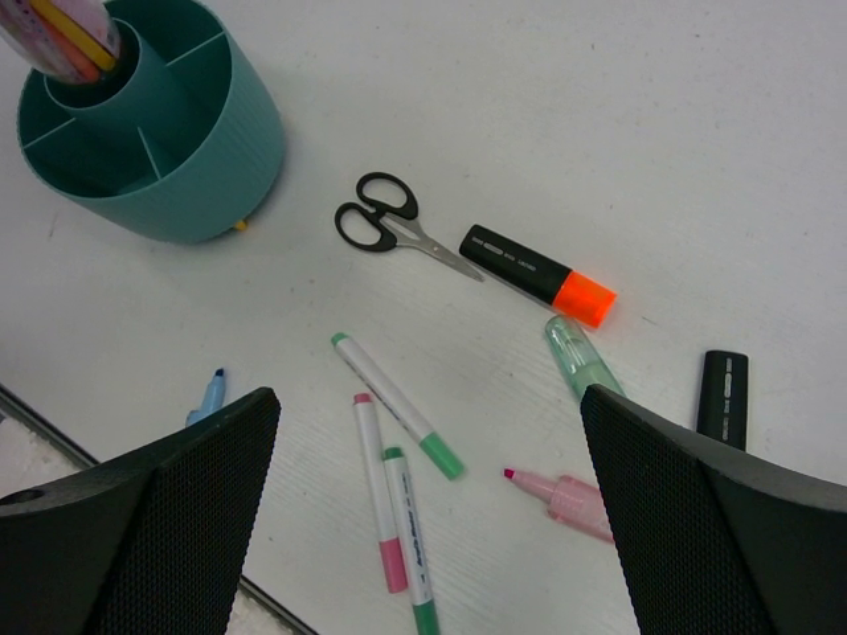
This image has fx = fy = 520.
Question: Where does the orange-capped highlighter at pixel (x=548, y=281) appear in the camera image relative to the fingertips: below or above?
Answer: Above

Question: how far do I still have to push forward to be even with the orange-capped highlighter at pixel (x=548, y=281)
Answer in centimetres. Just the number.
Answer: 15.2

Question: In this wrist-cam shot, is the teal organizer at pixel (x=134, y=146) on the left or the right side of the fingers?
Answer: left

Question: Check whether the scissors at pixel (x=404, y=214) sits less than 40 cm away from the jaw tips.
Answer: Yes

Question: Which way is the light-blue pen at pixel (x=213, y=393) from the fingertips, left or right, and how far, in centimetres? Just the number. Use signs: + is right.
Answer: -15.1

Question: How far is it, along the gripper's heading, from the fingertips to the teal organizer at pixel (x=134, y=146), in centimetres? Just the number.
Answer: 20.5

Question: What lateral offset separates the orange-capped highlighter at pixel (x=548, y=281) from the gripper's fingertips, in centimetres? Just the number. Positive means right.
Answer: 7.4

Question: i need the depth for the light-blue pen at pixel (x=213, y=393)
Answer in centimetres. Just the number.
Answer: 35.8

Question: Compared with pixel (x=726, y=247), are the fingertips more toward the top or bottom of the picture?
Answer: Bottom

